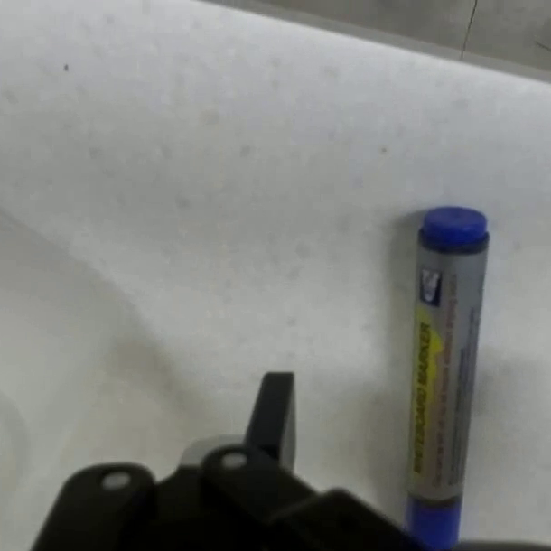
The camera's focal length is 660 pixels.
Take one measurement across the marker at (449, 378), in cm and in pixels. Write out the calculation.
Actual size ~ 1.7 cm
Opposite edges: (413, 374), (472, 381)
Size in pixels = sqrt((472 - 413)**2 + (381 - 374)**2) = 59 px
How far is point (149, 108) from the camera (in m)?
0.180
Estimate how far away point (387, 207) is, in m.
0.186
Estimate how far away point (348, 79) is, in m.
0.171
